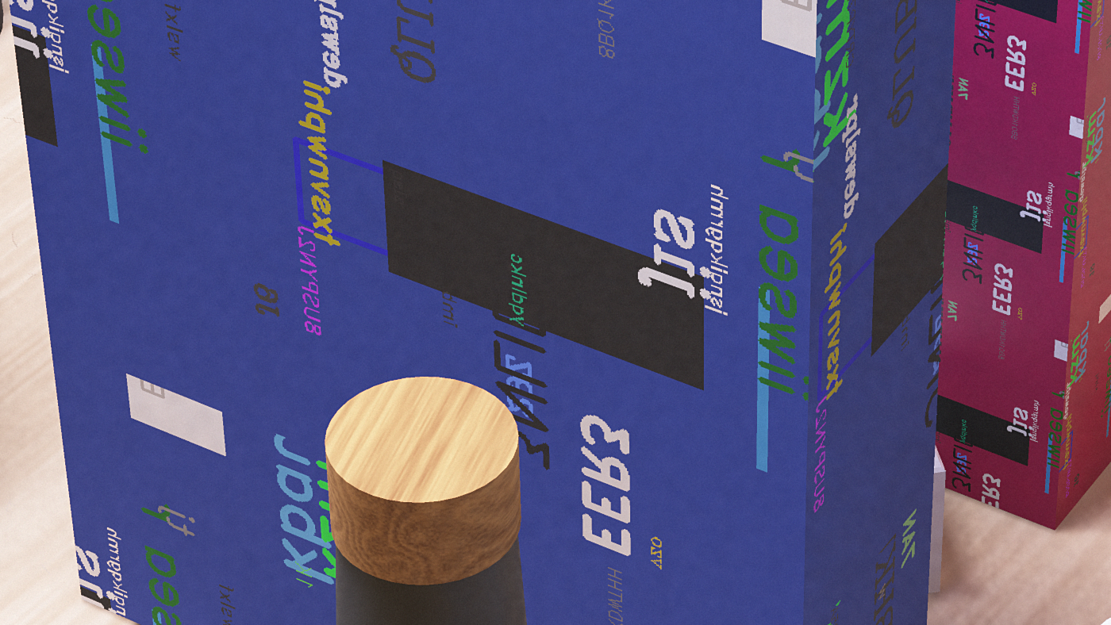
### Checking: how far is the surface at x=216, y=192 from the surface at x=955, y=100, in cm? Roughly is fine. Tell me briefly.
Around 17 cm.

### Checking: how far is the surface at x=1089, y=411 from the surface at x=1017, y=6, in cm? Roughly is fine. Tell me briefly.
Around 12 cm.

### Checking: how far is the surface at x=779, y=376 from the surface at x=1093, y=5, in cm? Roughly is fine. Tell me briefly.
Around 13 cm.

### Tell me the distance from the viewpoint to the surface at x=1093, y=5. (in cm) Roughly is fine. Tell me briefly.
Estimated at 90 cm.

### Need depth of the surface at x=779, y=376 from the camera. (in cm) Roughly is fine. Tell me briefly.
Depth: 81 cm.

